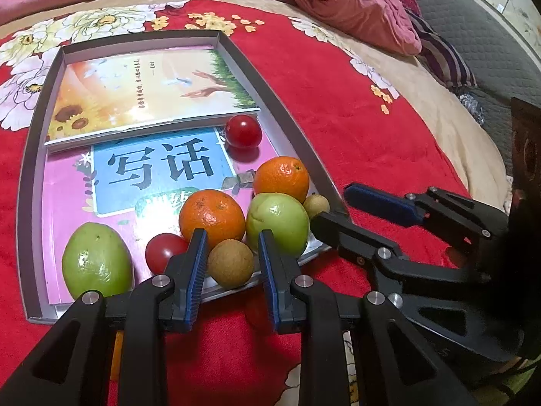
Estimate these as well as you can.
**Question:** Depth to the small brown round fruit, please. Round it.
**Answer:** About 0.11m.

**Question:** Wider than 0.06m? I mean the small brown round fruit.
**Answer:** No.

